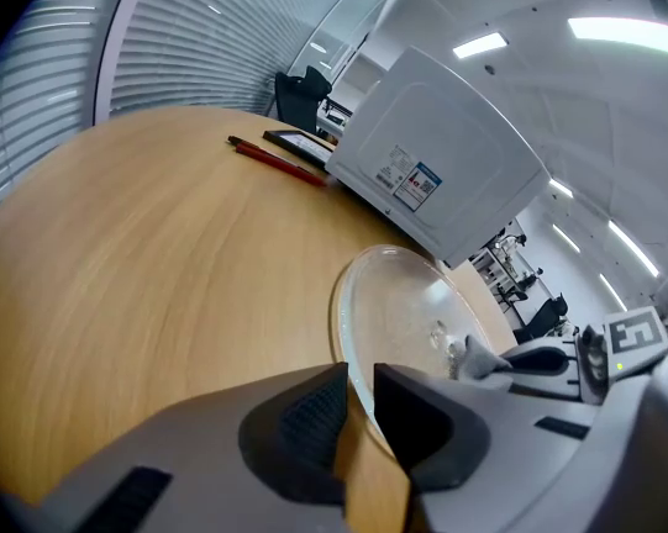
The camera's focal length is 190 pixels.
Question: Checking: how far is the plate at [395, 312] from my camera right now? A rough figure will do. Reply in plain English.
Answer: It's 0.15 meters away.

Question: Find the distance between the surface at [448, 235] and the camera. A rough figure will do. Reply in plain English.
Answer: Its depth is about 0.27 meters.

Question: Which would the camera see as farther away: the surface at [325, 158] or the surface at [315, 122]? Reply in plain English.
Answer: The surface at [315, 122] is farther.

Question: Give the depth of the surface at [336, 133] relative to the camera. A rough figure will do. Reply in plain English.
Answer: Roughly 1.35 meters from the viewpoint.

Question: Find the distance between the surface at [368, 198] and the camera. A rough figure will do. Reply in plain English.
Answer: I'd estimate 0.30 meters.

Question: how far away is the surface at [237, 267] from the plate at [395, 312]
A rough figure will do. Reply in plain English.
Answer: About 0.13 meters, straight-line.

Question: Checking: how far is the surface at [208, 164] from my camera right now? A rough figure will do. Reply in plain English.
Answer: Around 0.18 meters.

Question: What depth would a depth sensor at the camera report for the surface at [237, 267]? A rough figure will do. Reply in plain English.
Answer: About 0.12 meters from the camera.

